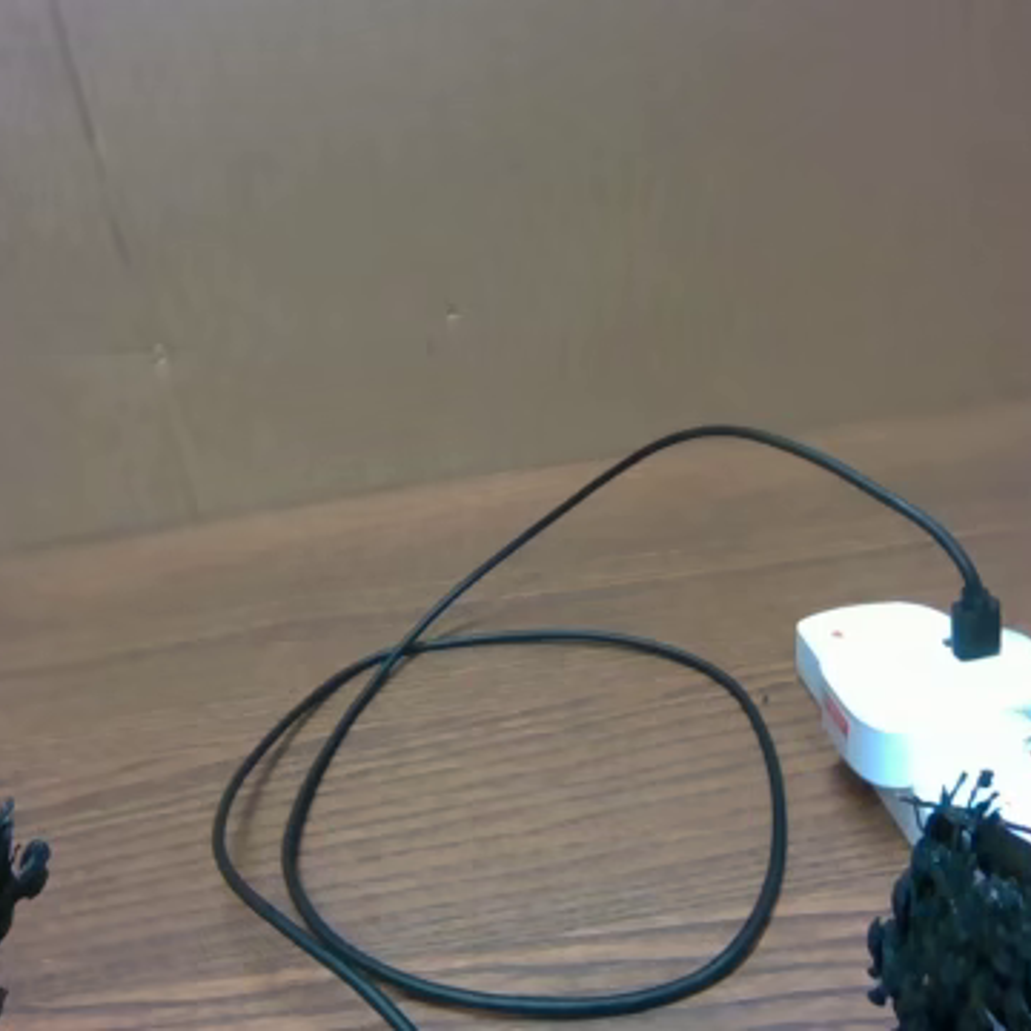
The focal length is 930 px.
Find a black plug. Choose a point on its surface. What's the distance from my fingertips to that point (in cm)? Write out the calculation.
Where the fingertips would meet: at (461, 853), depth ≈ 9.5 cm
Black plug: at (978, 611), depth ≈ 30.0 cm
Ahead = object depth - fingertip depth = 30.0 - 9.5 = 20.5 cm
Right of the fingertips ≈ 16.7 cm
Down from the fingertips ≈ -0.2 cm
Total distance = sqrt(ahead^2 + right^2 + down^2) = sqrt(20.5^2 + 16.7^2 + (-0.2)^2) = 26.4 cm
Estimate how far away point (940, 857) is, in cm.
8.9
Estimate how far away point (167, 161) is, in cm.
55.3
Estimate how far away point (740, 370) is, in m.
0.606
